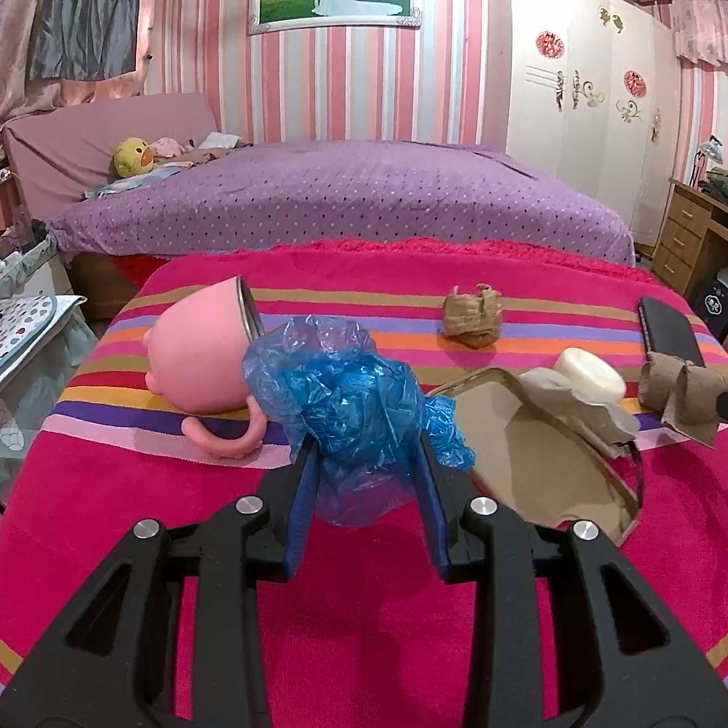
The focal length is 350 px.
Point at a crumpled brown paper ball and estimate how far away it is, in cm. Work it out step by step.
Position in the image: (472, 317)
Edge pixels: (442, 316), (502, 316)
Apparent size = 502 - 442 = 60 px
Real size ≈ 4.5 cm
Distance = focal length * real size / apparent size = 350 * 4.5 / 60 = 26.2 cm
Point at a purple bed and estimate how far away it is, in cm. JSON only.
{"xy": [343, 196], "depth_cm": 83.2}
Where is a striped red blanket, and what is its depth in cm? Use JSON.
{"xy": [365, 560], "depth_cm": 14.0}
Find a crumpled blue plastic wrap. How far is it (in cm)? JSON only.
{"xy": [343, 392], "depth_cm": 11.3}
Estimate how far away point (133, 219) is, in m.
0.845
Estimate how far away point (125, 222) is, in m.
0.845
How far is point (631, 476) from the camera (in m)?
0.161
